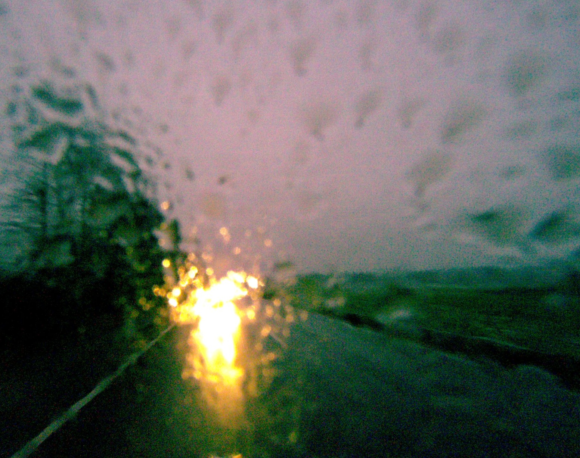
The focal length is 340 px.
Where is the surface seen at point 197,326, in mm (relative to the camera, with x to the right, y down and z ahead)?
(-3669, 3810, 12639)

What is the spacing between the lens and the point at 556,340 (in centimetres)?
1707

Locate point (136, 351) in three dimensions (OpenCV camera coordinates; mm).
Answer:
(-3962, 3114, 7836)

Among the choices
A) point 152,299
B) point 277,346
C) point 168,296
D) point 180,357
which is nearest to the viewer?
point 180,357

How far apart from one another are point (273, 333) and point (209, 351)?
138 inches

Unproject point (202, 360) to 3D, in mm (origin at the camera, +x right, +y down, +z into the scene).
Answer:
(-1911, 2859, 6915)

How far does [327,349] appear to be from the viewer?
8.70 metres

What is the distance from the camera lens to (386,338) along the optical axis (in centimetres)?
1149

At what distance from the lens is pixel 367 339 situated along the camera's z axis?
10.7m

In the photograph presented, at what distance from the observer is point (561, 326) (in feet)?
73.1

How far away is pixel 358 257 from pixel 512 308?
39.3 meters

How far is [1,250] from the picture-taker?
17.7 m

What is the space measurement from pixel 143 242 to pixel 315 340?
2497cm

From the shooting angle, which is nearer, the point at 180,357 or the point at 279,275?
the point at 279,275

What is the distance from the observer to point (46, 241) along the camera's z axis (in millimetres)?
21012

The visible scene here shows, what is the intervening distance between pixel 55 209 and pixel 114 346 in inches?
721

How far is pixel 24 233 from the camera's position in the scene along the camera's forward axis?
21610 millimetres

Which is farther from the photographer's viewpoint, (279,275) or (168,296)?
(168,296)

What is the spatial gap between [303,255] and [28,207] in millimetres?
24208

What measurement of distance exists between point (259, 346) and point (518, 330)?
55.5 feet

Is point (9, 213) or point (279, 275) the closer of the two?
point (279, 275)

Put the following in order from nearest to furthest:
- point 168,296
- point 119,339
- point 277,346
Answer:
point 277,346
point 119,339
point 168,296

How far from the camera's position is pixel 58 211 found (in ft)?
70.1
